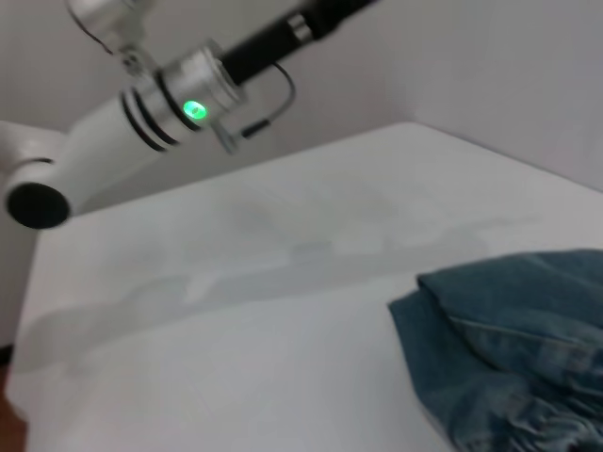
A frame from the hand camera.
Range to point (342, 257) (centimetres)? 57.9 cm.
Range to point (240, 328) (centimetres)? 50.2 cm.
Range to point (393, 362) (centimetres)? 42.4 cm.
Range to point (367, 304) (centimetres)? 49.5 cm.
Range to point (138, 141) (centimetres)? 46.4 cm.
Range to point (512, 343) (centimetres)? 31.7 cm.
